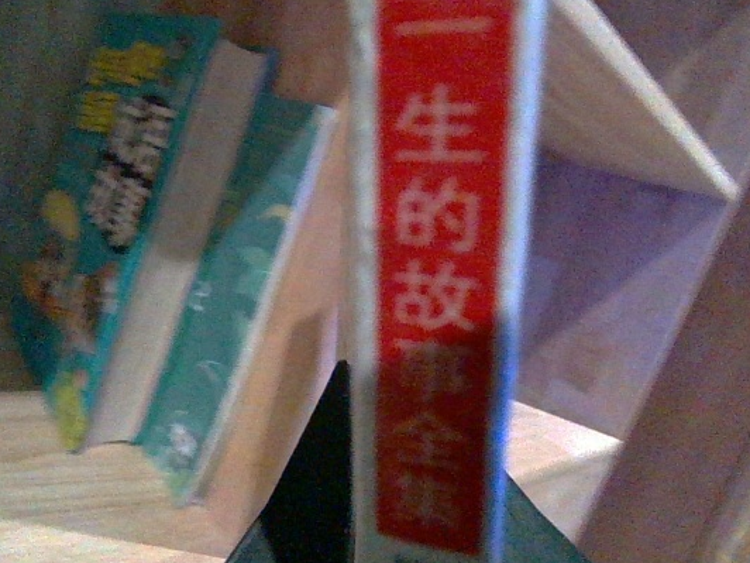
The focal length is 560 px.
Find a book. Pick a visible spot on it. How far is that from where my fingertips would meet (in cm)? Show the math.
Where the fingertips would meet: at (375, 383), depth ≈ 10.2 cm
Book: at (219, 340), depth ≈ 29.9 cm
Forward = object depth − fingertip depth = 29.9 − 10.2 = 19.7 cm
Right of the fingertips ≈ -6.6 cm
Down from the fingertips ≈ 1.9 cm
Straight-line distance = √(forward² + right² + down²) = √(19.7² + (-6.6)² + 1.9²) = 20.9 cm
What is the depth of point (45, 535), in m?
0.250
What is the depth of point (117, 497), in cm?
28.9
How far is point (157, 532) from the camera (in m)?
0.275
